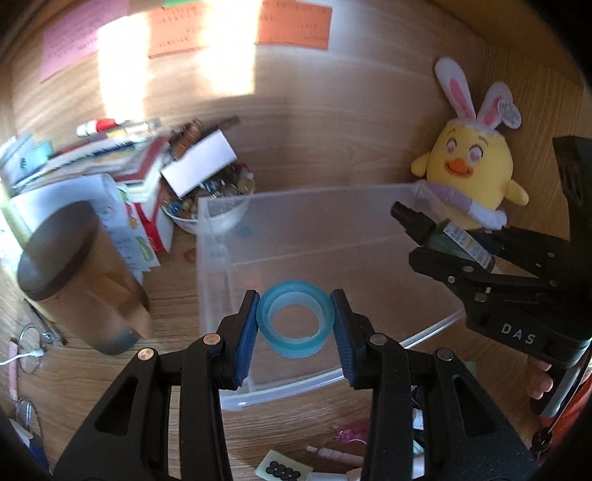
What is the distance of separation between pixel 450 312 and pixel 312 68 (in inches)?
12.90

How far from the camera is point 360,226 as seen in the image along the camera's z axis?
0.873 ft

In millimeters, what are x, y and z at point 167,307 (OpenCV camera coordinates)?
(-125, 66, 189)

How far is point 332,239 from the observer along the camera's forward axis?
261 millimetres

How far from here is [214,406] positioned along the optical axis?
0.151ft

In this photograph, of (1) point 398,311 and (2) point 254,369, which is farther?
(1) point 398,311

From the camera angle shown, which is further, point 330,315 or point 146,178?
point 146,178

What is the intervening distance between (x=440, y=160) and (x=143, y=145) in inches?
14.92

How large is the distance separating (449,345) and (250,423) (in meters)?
0.201

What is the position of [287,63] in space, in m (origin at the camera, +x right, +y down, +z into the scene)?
(-0.010, -0.204, 0.207)

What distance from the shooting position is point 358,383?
64mm

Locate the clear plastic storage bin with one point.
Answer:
(215, 259)

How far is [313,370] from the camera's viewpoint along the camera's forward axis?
0.162m

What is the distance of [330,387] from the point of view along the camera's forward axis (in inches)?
6.00

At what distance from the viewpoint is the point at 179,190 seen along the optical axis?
20.1 centimetres

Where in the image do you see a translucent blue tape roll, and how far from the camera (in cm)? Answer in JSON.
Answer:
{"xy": [294, 319], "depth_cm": 19.6}

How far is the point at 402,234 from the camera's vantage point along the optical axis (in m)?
0.289

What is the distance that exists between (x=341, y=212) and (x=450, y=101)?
0.942 ft

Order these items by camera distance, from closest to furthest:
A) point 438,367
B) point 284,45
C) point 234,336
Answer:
point 438,367
point 234,336
point 284,45
